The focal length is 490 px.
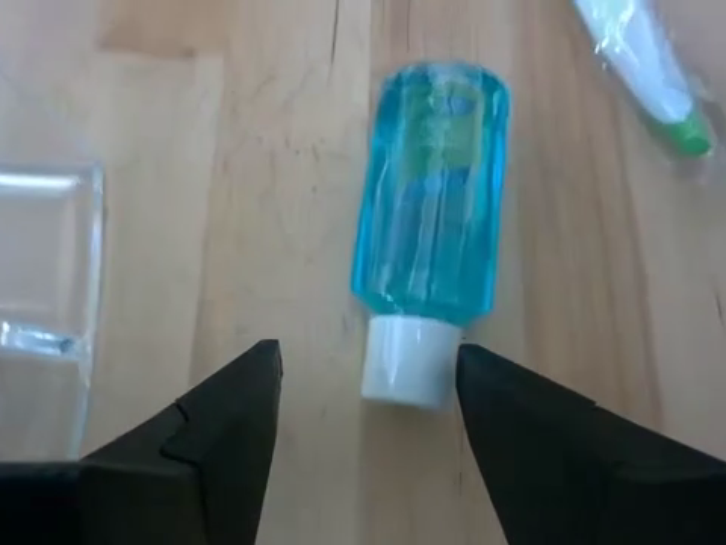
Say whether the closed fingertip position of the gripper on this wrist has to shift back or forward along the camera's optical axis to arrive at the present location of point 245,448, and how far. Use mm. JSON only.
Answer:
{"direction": "back", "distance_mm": 33}

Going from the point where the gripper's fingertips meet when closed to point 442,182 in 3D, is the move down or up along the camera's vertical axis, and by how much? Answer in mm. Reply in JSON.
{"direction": "up", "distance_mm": 42}

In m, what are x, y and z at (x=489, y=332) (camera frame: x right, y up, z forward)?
(0.033, -0.016, 0.134)

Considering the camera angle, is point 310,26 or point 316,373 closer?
point 316,373

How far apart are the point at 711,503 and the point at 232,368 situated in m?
0.070

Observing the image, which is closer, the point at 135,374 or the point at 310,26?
the point at 135,374

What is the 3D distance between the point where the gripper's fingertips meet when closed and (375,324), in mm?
14

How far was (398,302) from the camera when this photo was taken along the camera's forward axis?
0.120 m

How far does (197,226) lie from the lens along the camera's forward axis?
139mm

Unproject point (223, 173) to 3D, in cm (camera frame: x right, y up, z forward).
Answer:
(-4.2, 2.9, 14.3)

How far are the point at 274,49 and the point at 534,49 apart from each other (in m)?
0.081

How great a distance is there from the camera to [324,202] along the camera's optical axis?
142 mm

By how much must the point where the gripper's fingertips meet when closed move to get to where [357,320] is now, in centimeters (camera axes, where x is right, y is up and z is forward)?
(-0.3, 0.7, 2.4)

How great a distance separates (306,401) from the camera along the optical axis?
0.128 metres

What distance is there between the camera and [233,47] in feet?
0.507

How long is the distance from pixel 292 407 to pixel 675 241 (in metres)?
0.114

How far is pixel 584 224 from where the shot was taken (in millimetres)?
142

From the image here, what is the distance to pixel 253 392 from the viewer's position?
8.0 cm

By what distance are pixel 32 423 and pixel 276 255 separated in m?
0.079

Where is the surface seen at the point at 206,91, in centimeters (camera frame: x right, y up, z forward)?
(-4.9, 5.7, 15.0)

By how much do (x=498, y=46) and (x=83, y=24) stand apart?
135mm

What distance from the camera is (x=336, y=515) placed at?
0.121 m

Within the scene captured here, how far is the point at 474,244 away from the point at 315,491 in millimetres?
74

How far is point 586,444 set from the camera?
0.215 ft

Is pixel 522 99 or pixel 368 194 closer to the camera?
pixel 368 194
